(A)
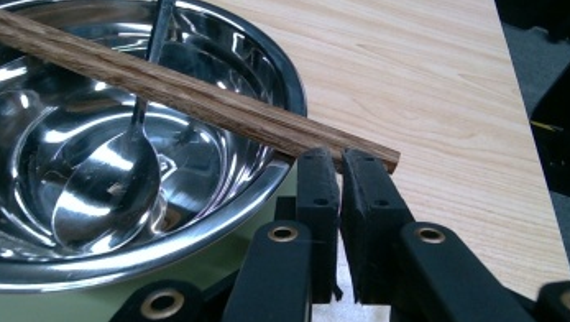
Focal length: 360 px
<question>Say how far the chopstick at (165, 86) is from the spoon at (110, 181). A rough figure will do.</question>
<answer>5cm.</answer>
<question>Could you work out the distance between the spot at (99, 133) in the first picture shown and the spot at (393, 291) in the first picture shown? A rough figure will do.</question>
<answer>14cm.</answer>
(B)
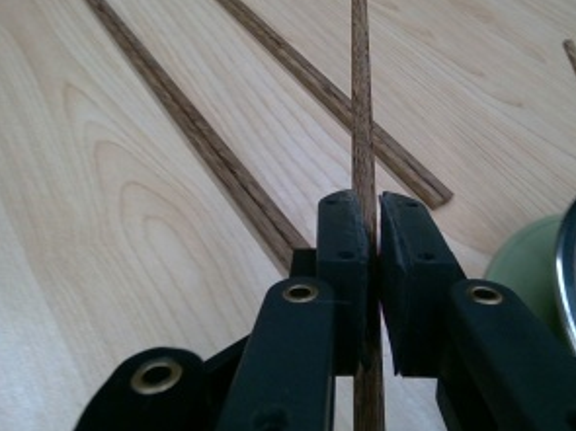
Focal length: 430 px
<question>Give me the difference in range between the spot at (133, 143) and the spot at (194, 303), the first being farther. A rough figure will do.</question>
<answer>4cm.</answer>
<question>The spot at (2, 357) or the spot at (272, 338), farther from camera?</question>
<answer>The spot at (2, 357).</answer>
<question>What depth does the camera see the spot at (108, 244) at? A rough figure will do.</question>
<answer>18cm.</answer>
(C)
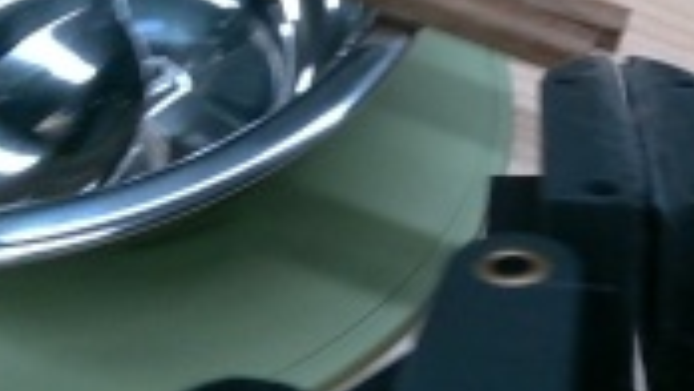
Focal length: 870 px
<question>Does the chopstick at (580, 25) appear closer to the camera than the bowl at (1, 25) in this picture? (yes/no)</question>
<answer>Yes.</answer>
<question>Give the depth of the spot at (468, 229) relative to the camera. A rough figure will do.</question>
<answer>17cm.</answer>
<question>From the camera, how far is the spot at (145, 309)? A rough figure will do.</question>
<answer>17cm.</answer>
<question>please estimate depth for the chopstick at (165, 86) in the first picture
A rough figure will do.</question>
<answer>11cm.</answer>
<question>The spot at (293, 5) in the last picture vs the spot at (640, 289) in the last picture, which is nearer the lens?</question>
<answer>The spot at (640, 289) in the last picture.</answer>
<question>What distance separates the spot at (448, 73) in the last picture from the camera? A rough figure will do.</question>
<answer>20cm.</answer>
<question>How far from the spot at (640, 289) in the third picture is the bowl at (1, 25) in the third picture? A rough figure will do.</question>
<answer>15cm.</answer>
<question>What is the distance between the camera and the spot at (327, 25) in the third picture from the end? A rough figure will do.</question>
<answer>27cm.</answer>
